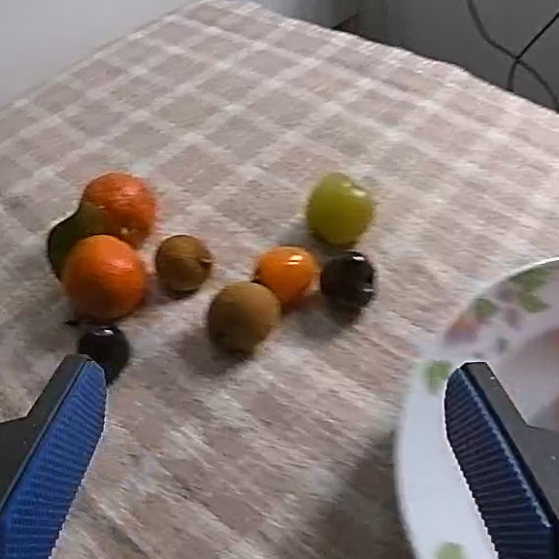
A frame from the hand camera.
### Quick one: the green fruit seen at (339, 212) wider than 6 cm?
no

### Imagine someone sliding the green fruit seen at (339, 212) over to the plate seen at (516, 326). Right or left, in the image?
right

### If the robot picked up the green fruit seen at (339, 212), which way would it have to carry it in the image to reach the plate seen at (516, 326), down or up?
down

